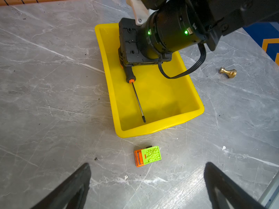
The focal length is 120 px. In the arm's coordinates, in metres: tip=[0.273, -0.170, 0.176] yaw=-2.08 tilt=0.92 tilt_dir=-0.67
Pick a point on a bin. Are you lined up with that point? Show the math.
Bin: at (159, 129)
Spot straight below the gripper: (131, 164)
Offset right in the image ~ 0.038 m
Offset up in the image ~ 0.053 m
Image right, in the arm's axes = (cos(yaw), sin(yaw)) = (cos(-2.08), sin(-2.08)) = (-0.487, -0.873)
Image up, in the arm's axes = (-sin(yaw), cos(yaw)) = (0.873, -0.487)
Move = offset right * image right + offset up * image up = 0.038 * (-0.487, -0.873) + 0.053 * (0.873, -0.487) = (0.028, -0.059) m
Target = tip + move = (0.273, -0.170) + (0.028, -0.059) = (0.301, -0.229) m
Distance to move = sqrt(0.028**2 + (-0.059)**2) = 0.065 m
Lined up (within 0.02 m)? 0.065 >= 0.02, so no
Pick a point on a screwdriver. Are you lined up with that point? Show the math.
Screwdriver: at (130, 75)
Spot straight below the gripper: (131, 164)
Offset right in the image ~ -0.016 m
Offset up in the image ~ 0.187 m
Image right, in the arm's axes = (cos(yaw), sin(yaw)) = (cos(-2.08), sin(-2.08)) = (-0.487, -0.873)
Image up, in the arm's axes = (-sin(yaw), cos(yaw)) = (0.873, -0.487)
Move = offset right * image right + offset up * image up = -0.016 * (-0.487, -0.873) + 0.187 * (0.873, -0.487) = (0.171, -0.077) m
Target = tip + move = (0.273, -0.170) + (0.171, -0.077) = (0.444, -0.247) m
Distance to move = sqrt(0.171**2 + (-0.077)**2) = 0.188 m
Lined up (within 0.02 m)? 0.188 >= 0.02, so no
